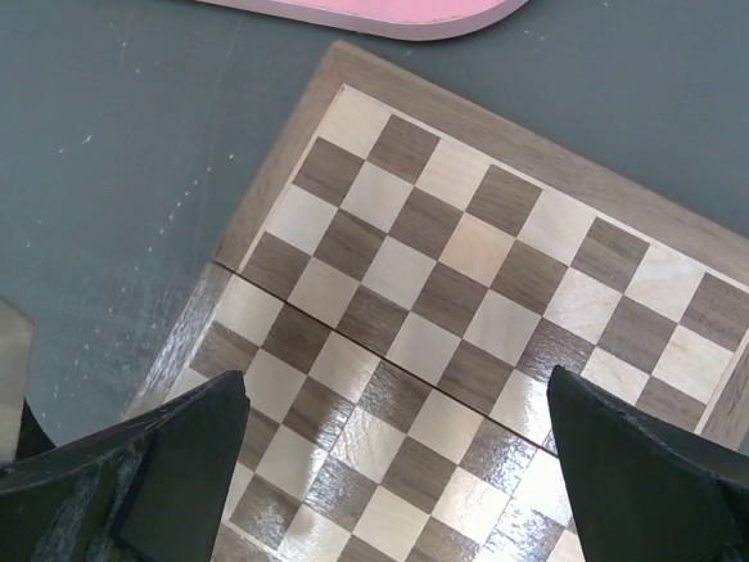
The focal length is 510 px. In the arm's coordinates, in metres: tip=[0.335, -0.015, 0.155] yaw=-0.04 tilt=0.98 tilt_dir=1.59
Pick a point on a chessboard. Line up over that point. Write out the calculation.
Chessboard: pixel (420, 256)
Where the gripper would land: (422, 375)
Error right in the image ≈ -0.001 m
Error up in the image ≈ 0.063 m
Image right, in the arm's axes = (cos(yaw), sin(yaw)) = (cos(-0.04), sin(-0.04)) = (0.999, -0.040)
Image up, in the arm's axes = (-sin(yaw), cos(yaw)) = (0.040, 0.999)
Move = error right · image right + error up · image up = -0.001 · (0.999, -0.040) + 0.063 · (0.040, 0.999) = (0.002, 0.063) m
Target = tip + move = (0.335, -0.015) + (0.002, 0.063) = (0.337, 0.048) m
Length of the move = √(0.002² + 0.063²) = 0.063 m
Already lined up (within 0.02 m)? 0.063 ≥ 0.02, so no
